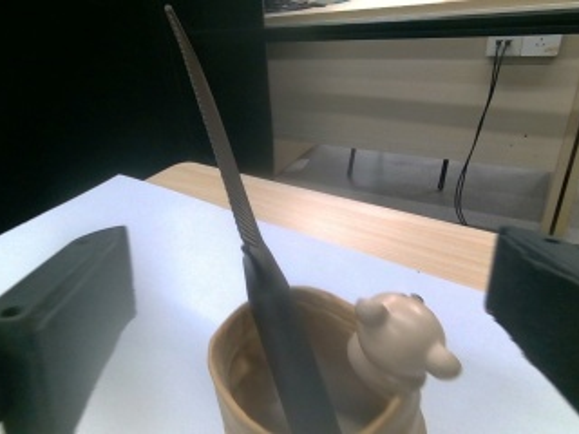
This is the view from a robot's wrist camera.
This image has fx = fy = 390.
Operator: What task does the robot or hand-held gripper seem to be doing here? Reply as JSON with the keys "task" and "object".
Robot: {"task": "putting a utensil into a cup or taking it out", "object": "long grey utensil with a serrated edge"}
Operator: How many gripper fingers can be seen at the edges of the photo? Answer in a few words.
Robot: Two gripper fingers
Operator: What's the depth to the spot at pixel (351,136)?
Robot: The spot at pixel (351,136) sits about 154.7 cm away.
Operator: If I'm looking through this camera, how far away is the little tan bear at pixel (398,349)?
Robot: Estimated at 12.0 cm.
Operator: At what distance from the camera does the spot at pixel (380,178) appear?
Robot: Approximately 182.6 cm.
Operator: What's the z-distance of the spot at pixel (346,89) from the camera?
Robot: 145.6 cm, roughly.
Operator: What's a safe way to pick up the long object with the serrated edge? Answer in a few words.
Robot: Hold the handle, avoid the teeth
